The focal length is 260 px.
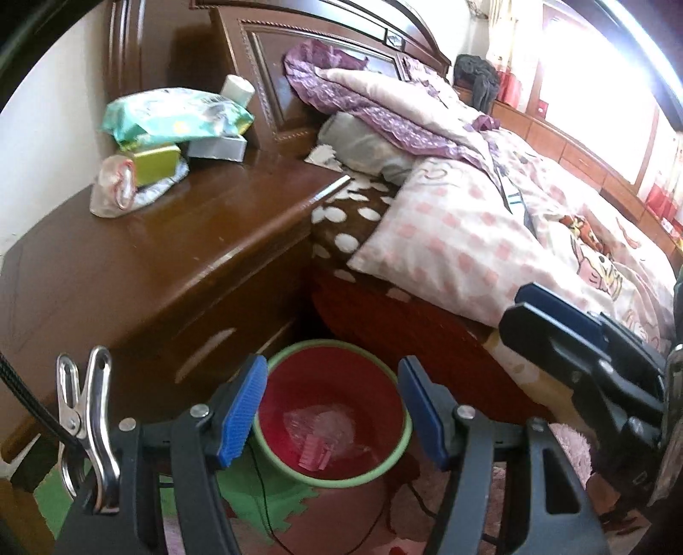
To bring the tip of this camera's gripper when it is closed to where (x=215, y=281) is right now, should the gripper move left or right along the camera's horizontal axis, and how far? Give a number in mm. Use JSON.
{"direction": "left", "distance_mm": 81}

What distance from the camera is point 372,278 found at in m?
0.337

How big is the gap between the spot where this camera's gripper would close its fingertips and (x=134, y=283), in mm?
146

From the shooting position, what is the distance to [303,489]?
44.7 centimetres

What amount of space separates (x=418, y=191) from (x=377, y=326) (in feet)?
0.681

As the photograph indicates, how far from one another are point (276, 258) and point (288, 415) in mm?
386

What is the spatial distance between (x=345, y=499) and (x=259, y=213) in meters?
0.575

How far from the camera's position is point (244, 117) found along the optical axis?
29.8cm

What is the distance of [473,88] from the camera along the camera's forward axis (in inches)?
58.50

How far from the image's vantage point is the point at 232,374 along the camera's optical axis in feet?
1.096

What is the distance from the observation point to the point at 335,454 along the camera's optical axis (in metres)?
0.478

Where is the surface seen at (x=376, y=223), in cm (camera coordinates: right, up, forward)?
(6.2, 9.1, 34.3)

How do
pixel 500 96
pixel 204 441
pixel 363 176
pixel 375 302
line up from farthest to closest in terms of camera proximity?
1. pixel 500 96
2. pixel 363 176
3. pixel 375 302
4. pixel 204 441

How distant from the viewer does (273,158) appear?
316 millimetres

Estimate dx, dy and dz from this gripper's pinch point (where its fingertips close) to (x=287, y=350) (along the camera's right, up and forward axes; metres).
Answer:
(-0.068, -0.061, 0.276)

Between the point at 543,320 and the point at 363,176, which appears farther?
the point at 363,176

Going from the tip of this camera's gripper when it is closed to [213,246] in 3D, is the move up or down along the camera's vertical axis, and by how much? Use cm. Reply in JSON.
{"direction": "up", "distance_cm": 6.8}

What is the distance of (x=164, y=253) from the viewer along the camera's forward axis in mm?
170

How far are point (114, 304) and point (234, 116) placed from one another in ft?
0.922

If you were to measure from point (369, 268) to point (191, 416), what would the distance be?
0.769ft

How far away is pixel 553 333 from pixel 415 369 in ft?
0.192

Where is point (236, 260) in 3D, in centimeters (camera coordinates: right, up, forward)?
(-6.9, 2.2, 18.2)

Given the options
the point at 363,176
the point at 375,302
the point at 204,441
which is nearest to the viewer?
the point at 204,441

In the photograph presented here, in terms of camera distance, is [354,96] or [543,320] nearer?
[543,320]

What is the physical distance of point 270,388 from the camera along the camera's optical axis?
15.71 inches

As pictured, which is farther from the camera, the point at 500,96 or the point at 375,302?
the point at 500,96

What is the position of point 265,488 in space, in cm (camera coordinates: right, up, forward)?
(-14.4, -43.6, 43.9)
